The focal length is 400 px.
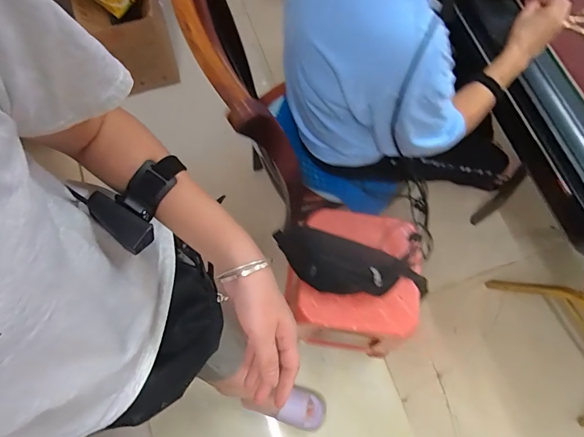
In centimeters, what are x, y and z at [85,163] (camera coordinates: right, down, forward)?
(-21.4, -5.7, 41.0)

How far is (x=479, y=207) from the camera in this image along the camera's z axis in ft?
4.93

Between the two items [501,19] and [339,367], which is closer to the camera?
[501,19]

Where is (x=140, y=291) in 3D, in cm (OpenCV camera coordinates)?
(-17.6, 8.6, 46.3)

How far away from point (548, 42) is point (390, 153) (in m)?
0.38

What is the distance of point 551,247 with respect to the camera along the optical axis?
1.46 metres

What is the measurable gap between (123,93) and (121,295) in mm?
219

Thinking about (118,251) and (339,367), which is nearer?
(118,251)

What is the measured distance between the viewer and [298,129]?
94.7cm

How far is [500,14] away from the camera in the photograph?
2.817 feet

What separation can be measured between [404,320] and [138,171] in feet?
2.39

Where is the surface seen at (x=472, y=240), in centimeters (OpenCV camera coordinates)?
(67.3, 8.3, 147.5)

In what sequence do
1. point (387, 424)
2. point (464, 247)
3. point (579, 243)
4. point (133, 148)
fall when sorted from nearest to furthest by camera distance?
point (133, 148), point (579, 243), point (387, 424), point (464, 247)

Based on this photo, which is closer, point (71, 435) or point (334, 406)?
point (71, 435)

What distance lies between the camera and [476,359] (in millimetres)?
1303

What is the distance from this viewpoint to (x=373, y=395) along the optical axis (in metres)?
1.34

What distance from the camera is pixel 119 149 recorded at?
39.5 centimetres

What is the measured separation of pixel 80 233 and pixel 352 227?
2.195 ft

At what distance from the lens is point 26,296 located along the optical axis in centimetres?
24.8

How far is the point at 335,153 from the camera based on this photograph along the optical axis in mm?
920

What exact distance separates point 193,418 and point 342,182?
3.159ft

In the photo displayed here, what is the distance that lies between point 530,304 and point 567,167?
795 mm

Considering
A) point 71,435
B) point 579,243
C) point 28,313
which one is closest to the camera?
point 28,313
